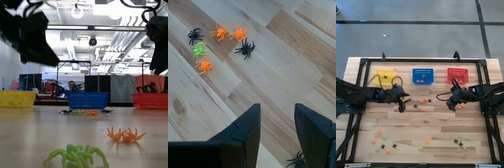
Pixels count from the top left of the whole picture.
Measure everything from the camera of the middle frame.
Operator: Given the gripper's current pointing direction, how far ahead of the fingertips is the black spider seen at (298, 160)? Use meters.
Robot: It's 0.054 m.
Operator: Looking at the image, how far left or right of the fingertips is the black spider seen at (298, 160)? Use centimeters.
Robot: Estimate: 3.2 cm right.
